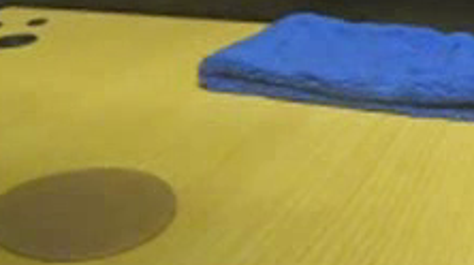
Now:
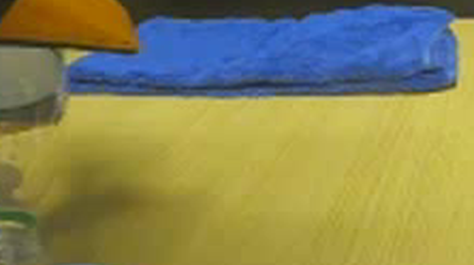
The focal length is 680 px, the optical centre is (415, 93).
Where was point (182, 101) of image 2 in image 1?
[369, 109]
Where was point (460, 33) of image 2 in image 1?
out of view
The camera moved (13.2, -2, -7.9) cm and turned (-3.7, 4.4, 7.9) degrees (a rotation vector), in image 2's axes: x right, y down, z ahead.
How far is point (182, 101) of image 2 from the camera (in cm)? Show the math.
In image 1: (369, 109)
Lens distortion: too large to triangulate
Estimated depth: about 57.0 cm
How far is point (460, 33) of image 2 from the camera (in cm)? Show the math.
In image 1: out of view, so can't triangulate
Estimated depth: about 68.9 cm
